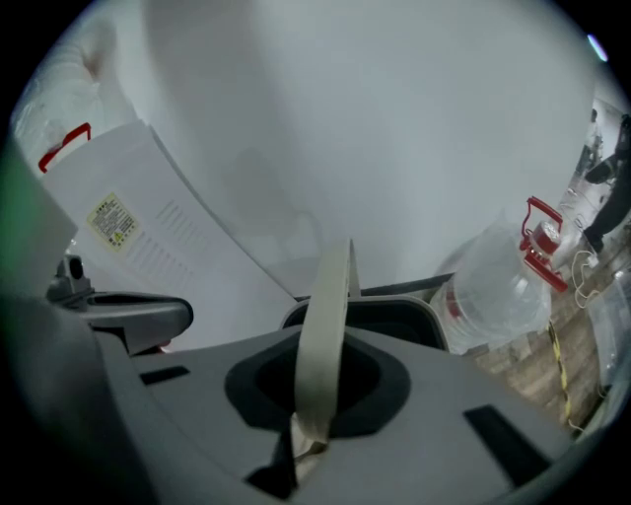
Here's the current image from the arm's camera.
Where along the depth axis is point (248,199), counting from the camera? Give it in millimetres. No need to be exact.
approx. 276 millimeters
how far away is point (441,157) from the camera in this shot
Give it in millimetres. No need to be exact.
approx. 195 millimeters
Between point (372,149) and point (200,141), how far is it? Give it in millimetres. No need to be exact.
approx. 284 millimeters
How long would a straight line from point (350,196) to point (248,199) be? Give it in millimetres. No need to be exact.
approx. 202 millimeters
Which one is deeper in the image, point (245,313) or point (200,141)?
point (245,313)
